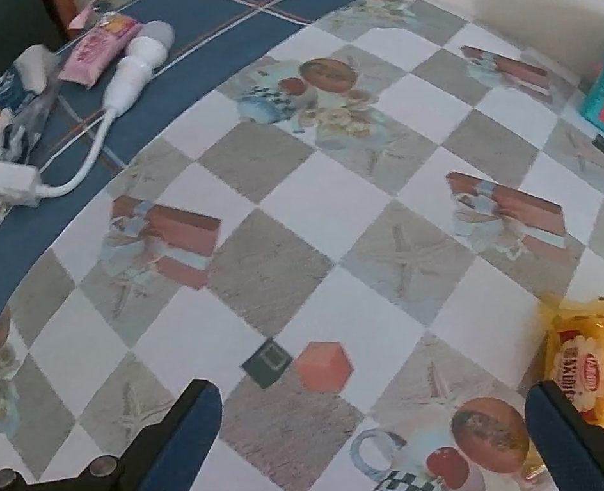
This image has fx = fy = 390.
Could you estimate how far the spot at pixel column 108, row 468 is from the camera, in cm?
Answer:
6.8
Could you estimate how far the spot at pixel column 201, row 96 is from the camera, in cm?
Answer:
31.0
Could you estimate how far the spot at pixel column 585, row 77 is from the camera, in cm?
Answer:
30.9
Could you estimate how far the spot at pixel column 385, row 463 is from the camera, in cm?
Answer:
18.1
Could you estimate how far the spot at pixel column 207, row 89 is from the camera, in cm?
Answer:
31.4
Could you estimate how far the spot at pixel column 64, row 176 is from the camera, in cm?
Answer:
28.6
